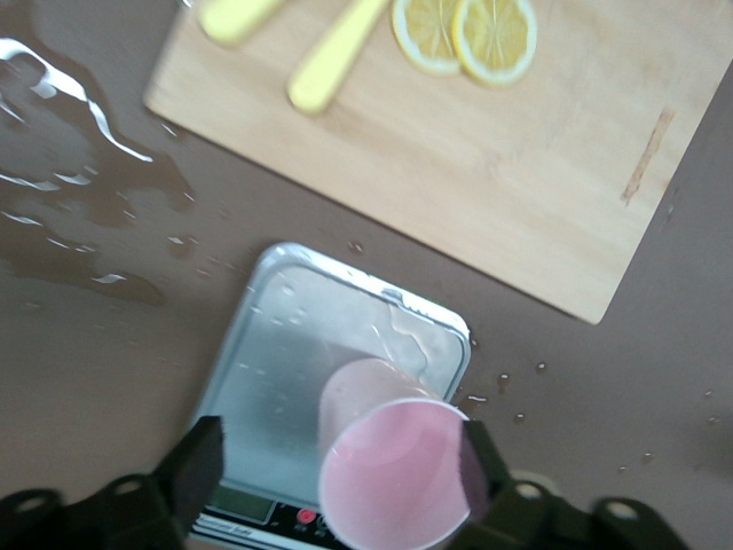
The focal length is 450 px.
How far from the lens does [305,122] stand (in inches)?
10.43

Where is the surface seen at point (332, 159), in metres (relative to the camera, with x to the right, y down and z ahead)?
(-0.023, -0.073, 0.272)

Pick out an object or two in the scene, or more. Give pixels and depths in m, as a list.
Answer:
- pink cup (395,477): 0.238 m

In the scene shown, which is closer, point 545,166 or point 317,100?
point 317,100

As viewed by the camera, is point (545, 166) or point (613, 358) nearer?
point (545, 166)

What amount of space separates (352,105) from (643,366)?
11.83 inches

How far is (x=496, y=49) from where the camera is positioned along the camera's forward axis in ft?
0.90

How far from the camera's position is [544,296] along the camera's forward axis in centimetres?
31.7

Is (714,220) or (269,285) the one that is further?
(714,220)

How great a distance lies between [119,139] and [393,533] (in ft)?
0.86

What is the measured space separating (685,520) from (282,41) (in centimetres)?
49.8

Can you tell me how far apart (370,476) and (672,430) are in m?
0.29

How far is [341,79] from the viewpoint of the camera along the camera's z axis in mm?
262

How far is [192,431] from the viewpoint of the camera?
5.51 inches

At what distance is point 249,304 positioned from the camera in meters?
0.26

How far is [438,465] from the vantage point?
226 mm

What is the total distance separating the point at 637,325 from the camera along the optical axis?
0.34 m

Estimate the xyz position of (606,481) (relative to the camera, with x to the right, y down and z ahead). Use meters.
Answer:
(0.197, 0.168, 0.367)
